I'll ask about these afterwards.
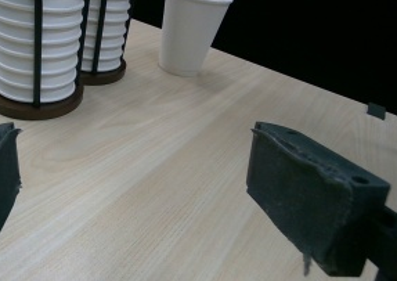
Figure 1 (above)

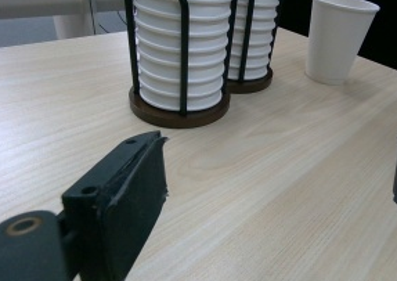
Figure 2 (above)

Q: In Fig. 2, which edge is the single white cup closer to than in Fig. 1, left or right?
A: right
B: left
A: A
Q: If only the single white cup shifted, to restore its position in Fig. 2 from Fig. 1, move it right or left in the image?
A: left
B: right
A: B
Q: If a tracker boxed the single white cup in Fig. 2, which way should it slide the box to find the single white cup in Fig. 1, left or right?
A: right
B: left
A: B
